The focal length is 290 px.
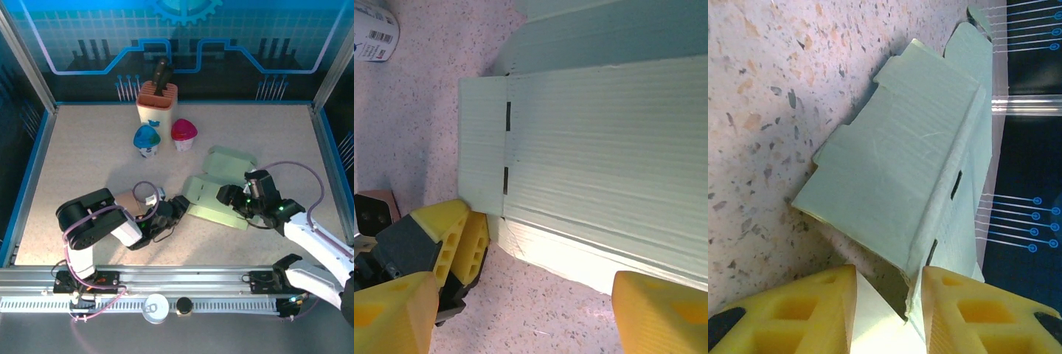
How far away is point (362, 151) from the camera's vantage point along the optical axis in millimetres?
430

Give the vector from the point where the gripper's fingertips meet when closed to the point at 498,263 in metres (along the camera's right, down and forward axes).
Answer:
(-0.027, 0.040, 0.158)

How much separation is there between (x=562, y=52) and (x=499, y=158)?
0.08 m

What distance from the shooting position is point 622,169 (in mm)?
150

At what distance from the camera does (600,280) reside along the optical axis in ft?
0.56

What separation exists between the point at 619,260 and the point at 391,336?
0.406 feet

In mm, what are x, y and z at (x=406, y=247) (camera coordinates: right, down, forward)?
(-87, 49, 197)

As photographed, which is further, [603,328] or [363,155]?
[363,155]

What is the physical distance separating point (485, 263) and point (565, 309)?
3.44 inches

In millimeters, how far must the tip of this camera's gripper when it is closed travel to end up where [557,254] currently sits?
99

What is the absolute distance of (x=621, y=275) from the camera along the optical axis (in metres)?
0.09

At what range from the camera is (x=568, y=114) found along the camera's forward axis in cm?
16.6

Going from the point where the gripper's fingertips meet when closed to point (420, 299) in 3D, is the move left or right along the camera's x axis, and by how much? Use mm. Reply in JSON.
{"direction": "left", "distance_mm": 29}

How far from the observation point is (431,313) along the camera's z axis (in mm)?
88

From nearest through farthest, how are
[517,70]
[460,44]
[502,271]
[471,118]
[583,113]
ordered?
1. [583,113]
2. [517,70]
3. [471,118]
4. [502,271]
5. [460,44]

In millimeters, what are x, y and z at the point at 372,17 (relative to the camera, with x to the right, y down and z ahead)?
(-175, -177, 311)

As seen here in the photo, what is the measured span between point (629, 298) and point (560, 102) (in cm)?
11.8

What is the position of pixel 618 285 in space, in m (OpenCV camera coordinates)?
(0.027, 0.033, 0.089)

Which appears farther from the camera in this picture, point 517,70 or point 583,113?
point 517,70

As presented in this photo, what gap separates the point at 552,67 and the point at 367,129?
35.0 cm

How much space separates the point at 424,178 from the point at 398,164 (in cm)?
6.4

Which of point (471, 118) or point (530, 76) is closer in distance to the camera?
point (530, 76)

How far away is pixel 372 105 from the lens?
0.40 m

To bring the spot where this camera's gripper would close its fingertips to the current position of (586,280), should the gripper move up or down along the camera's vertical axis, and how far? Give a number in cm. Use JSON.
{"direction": "down", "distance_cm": 2.8}

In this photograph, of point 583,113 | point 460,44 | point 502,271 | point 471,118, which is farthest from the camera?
point 460,44

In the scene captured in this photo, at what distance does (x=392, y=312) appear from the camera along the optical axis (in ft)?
0.21

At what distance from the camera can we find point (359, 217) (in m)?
0.24
